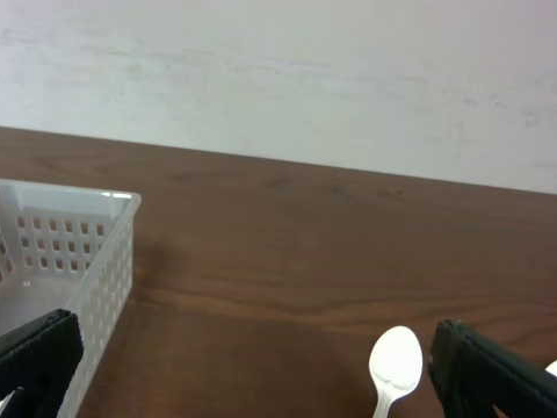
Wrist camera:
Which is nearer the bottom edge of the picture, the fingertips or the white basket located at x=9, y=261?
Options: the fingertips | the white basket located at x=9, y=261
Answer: the fingertips
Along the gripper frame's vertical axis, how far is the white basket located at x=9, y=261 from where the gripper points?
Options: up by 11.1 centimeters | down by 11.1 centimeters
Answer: down by 11.1 centimeters
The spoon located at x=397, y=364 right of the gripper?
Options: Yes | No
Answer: Yes
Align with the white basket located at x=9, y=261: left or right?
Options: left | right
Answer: left
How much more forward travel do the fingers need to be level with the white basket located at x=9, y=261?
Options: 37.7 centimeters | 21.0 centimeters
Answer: 21.0 centimeters
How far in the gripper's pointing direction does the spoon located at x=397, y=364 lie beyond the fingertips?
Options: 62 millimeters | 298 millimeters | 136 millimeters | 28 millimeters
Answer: 136 millimeters
